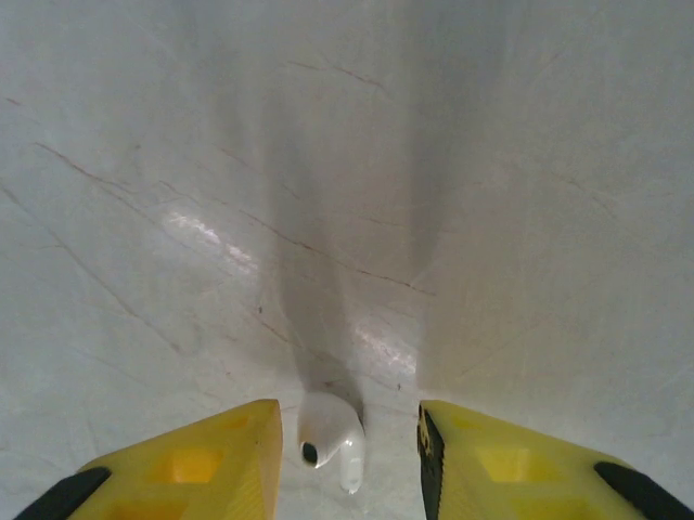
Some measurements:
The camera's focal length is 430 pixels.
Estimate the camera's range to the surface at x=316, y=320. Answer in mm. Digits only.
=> 98
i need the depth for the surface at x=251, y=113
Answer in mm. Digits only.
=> 82
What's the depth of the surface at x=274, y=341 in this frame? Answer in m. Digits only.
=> 0.102
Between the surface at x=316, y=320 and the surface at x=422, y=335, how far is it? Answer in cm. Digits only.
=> 2.4
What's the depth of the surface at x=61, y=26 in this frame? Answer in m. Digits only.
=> 0.080
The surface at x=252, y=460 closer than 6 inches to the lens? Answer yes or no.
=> Yes.
